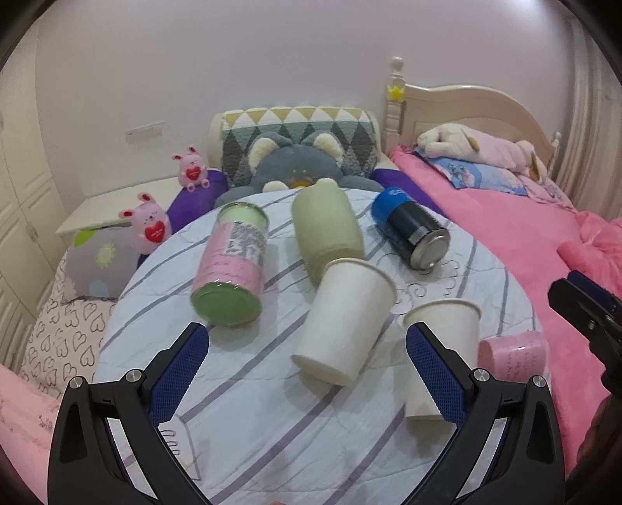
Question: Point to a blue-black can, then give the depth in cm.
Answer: 411,228, 26.1 centimetres

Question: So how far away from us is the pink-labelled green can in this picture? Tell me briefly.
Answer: Depth: 19.2 centimetres.

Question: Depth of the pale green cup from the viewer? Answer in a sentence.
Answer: I'd say 24.3 centimetres.

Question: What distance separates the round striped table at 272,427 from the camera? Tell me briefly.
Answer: Estimated at 14.9 centimetres.

